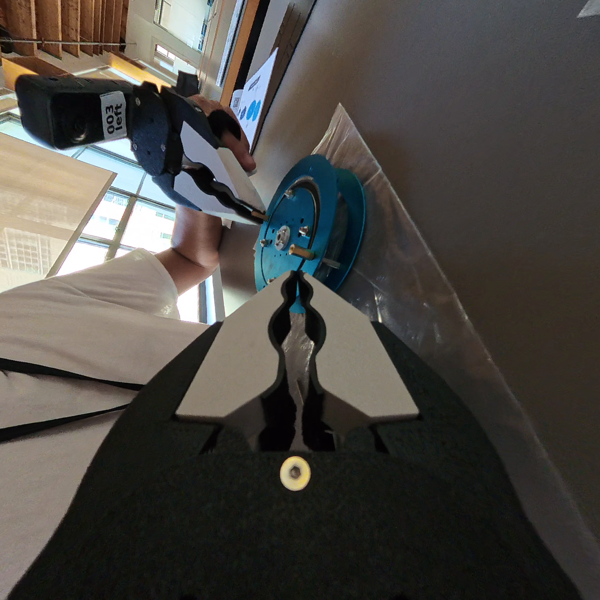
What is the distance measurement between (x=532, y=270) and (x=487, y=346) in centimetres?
3.0

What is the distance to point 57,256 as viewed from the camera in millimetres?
2040

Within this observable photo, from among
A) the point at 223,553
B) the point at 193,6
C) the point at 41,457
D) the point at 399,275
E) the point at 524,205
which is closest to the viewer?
the point at 223,553

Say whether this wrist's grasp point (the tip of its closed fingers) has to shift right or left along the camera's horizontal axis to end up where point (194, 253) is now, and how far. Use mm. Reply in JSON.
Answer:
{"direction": "left", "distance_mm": 210}

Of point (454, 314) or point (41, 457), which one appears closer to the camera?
point (454, 314)

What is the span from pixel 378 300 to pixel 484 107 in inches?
3.85

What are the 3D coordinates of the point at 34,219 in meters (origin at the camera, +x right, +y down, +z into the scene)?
(-2.138, -0.645, 2.027)

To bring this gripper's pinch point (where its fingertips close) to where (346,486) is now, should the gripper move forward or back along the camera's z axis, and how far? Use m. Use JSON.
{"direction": "back", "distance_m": 0.104}

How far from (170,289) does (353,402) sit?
0.490 metres

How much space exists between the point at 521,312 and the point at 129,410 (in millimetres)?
126

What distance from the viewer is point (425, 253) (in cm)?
12.3

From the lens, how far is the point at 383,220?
0.149 metres

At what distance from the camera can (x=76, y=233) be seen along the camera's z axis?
2148mm

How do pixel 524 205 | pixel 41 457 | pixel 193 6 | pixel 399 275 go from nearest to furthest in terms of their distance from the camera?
pixel 524 205, pixel 399 275, pixel 41 457, pixel 193 6

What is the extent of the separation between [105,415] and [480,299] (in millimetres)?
376

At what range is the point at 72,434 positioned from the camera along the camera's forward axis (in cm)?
26.4

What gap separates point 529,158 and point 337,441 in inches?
6.32

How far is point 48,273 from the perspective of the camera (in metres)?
1.954

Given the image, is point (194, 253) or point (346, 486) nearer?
point (346, 486)

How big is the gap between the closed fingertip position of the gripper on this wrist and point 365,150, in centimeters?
10.3

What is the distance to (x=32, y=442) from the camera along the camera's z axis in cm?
24.7

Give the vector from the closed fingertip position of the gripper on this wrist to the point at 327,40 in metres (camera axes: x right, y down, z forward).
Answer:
(0.029, -0.247, 0.102)

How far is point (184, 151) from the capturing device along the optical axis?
23.5cm

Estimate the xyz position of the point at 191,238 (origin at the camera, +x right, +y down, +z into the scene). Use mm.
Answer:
(-206, -117, 477)

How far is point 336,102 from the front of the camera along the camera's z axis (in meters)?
0.221

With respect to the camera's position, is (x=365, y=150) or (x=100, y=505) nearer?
(x=100, y=505)

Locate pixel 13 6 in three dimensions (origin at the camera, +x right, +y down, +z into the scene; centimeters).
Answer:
(-385.6, -395.2, 338.5)
